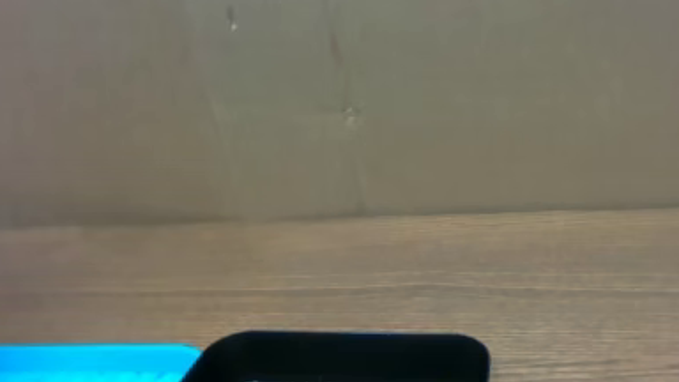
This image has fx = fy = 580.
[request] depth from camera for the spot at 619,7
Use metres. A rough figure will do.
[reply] 0.50 metres from the camera.
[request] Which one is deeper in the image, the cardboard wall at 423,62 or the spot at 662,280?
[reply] The cardboard wall at 423,62.
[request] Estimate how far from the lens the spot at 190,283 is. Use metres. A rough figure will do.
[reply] Roughly 0.57 metres from the viewpoint.
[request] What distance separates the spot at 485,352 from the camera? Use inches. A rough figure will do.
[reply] I'd estimate 13 inches.
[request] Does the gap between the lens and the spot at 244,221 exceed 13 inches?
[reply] Yes.
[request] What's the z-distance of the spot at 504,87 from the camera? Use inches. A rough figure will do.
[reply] 22 inches, roughly.
